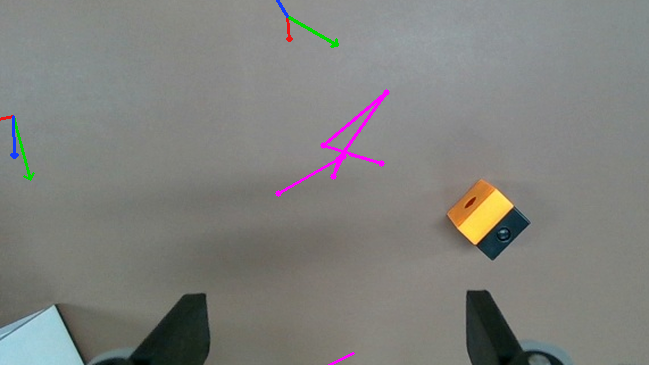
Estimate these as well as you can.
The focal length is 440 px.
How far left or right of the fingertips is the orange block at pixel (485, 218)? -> right 16.6 centimetres
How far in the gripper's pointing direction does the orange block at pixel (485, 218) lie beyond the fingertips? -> 38.7 centimetres
